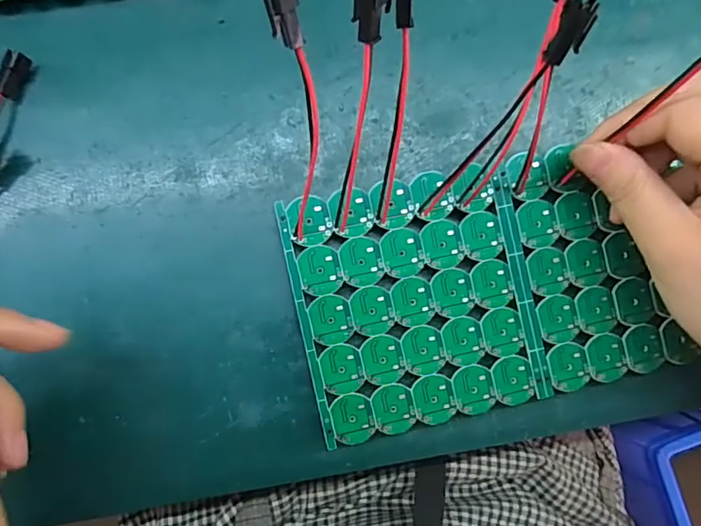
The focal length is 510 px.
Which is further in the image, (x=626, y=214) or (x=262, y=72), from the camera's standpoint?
(x=262, y=72)

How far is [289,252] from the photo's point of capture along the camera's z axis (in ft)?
0.735

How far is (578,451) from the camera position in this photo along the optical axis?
368 millimetres

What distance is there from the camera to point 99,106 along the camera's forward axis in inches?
8.97

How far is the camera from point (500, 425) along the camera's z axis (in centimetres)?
23.5

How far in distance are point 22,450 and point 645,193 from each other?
0.249 metres

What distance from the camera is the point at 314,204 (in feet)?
0.745

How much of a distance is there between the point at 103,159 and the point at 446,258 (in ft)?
0.515

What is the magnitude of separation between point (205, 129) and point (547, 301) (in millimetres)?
172

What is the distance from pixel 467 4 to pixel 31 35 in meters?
0.195

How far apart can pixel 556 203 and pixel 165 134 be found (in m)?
0.178

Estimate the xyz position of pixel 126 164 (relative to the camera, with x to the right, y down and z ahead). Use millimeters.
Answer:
(-98, -43, 228)

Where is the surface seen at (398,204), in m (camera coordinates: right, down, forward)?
(0.021, -0.025, 0.231)

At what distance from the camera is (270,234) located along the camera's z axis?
231mm

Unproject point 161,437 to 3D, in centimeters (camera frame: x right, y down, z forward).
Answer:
(-8.3, 7.7, 21.8)

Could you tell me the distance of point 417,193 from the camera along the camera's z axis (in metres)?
0.233

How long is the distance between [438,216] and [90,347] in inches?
6.41

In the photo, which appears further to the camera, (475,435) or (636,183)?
(475,435)

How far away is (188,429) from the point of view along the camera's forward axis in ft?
0.719

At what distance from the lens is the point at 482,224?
0.770 ft
